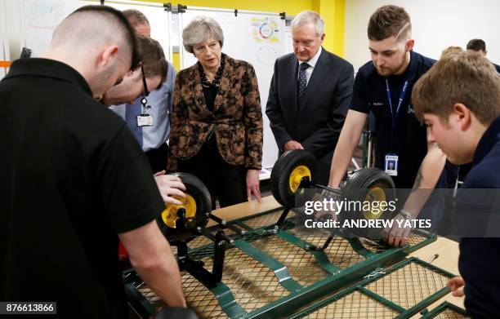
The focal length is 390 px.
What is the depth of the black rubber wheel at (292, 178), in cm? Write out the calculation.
Endpoints: (292, 149), (292, 207)
True span ≈ 27.8 cm
Span in the image = 207 - 149 = 58 px
Depth = focal length × true span / span in the image = 390 × 27.8 / 58 = 186.9 cm
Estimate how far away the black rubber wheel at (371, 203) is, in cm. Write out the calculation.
Endpoints: (368, 167), (368, 239)
True span ≈ 31.5 cm
Span in the image = 239 - 167 = 72 px
Depth = focal length × true span / span in the image = 390 × 31.5 / 72 = 170.6 cm
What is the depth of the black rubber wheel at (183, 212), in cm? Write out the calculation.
Endpoints: (182, 172), (182, 238)
True span ≈ 27.3 cm
Span in the image = 238 - 172 = 66 px
Depth = focal length × true span / span in the image = 390 × 27.3 / 66 = 161.3 cm
